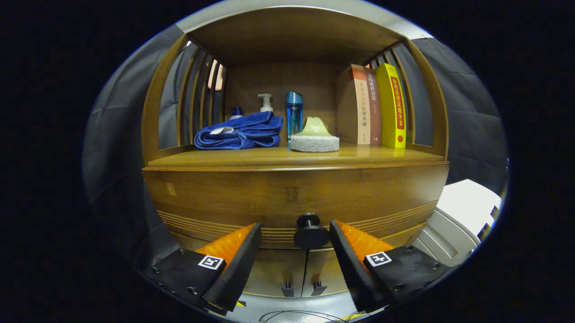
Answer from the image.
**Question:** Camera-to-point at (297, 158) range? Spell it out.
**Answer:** One hundred sixty-seven millimetres

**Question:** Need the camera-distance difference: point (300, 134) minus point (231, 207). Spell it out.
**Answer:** Fifty-six millimetres

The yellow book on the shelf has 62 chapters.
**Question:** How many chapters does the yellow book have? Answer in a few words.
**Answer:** 62 chapters

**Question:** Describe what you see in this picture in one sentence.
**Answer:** A two-fingered gripper with black and orange jaws is in front of a wooden cabinet with a drawer and a round black knob, and the open shelf above holds a folded blue cloth, a pump bottle, a blue bottle, a pale object on a grey base and some upright books.

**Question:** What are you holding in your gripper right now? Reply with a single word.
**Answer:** Nothing

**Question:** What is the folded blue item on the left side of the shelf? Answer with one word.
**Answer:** Towel

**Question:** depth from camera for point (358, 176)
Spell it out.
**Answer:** One hundred sixty-four millimetres

